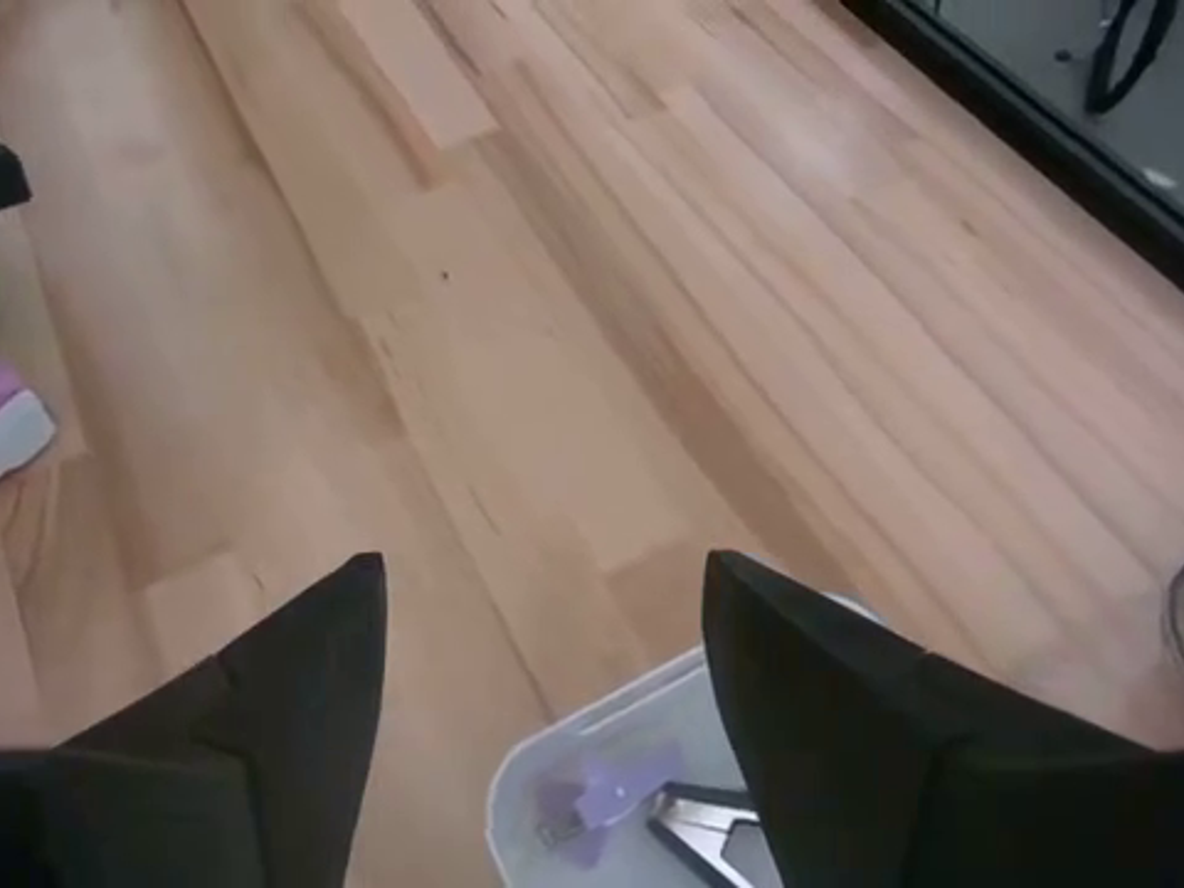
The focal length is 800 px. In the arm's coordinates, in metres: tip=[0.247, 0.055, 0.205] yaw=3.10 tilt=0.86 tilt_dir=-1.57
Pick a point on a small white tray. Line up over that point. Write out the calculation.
Small white tray: pixel (534, 743)
Where the gripper would land: (540, 745)
Gap right in the image ≈ -0.002 m
Gap up in the image ≈ 0.000 m
Image right, in the arm's axes = (cos(yaw), sin(yaw)) = (cos(3.10), sin(3.10)) = (-0.999, 0.042)
Image up, in the arm's axes = (-sin(yaw), cos(yaw)) = (-0.042, -0.999)
Move = gap right * image right + gap up * image up = -0.002 * (-0.999, 0.042) + 0.000 * (-0.042, -0.999) = (0.002, 0.000) m
New position = tip + move = (0.247, 0.055) + (0.002, 0.000) = (0.249, 0.055) m
Distance to move = sqrt(0.002^2 + 0.000^2) = 0.002 m
Already lined up (within 0.02 m)? 0.002 < 0.02, so yes
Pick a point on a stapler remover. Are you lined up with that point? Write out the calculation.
Stapler remover: pixel (689, 817)
Where the gripper would land: (540, 745)
Gap right in the image ≈ 0.054 m
Gap up in the image ≈ -0.016 m
Image right, in the arm's axes = (cos(yaw), sin(yaw)) = (cos(3.10), sin(3.10)) = (-0.999, 0.042)
Image up, in the arm's axes = (-sin(yaw), cos(yaw)) = (-0.042, -0.999)
Move = gap right * image right + gap up * image up = 0.054 * (-0.999, 0.042) + (-0.016) * (-0.042, -0.999) = (-0.053, 0.018) m
New position = tip + move = (0.247, 0.055) + (-0.053, 0.018) = (0.194, 0.073) m
Distance to move = sqrt((-0.053)^2 + 0.018^2) = 0.056 m
Lined up (within 0.02 m)? 0.056 >= 0.02, so no
